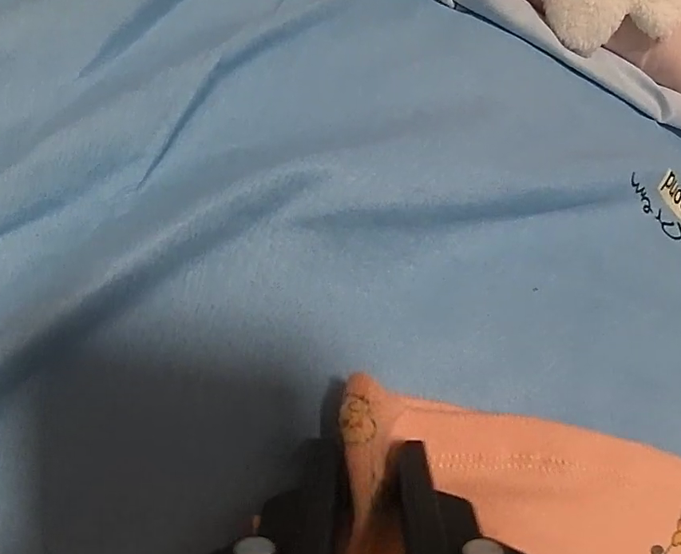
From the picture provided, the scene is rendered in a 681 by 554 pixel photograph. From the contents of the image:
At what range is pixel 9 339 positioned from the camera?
0.319ft

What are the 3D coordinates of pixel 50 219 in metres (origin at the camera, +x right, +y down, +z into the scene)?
(-0.083, -0.018, 0.122)

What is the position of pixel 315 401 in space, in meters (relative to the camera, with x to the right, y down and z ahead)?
(-0.006, 0.031, 0.119)

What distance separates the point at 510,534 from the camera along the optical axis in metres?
0.110

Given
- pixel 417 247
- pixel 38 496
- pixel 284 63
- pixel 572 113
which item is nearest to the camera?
pixel 38 496

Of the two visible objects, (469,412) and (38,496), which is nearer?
(38,496)

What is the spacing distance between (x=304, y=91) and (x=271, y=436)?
12.4cm

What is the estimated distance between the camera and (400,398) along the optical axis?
0.411 ft

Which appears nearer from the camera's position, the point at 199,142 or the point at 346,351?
the point at 346,351

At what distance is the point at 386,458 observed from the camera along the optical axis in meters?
0.109

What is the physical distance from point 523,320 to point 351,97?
103mm

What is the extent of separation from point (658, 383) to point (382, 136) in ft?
0.469

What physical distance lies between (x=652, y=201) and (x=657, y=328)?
7.9 centimetres

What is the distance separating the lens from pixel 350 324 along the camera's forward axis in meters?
0.131

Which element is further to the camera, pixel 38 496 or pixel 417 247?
pixel 417 247

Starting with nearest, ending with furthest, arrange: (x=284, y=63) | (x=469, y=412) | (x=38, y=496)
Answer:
(x=38, y=496), (x=469, y=412), (x=284, y=63)

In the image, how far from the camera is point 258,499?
0.104 m

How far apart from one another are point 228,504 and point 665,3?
1.244ft

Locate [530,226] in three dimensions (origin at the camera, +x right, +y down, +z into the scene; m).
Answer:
(0.070, -0.020, 0.173)

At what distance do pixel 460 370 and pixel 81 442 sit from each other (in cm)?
10.3

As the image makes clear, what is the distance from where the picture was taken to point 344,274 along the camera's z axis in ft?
0.449

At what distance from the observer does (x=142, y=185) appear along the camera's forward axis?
136 mm

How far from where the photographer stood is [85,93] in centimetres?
14.7
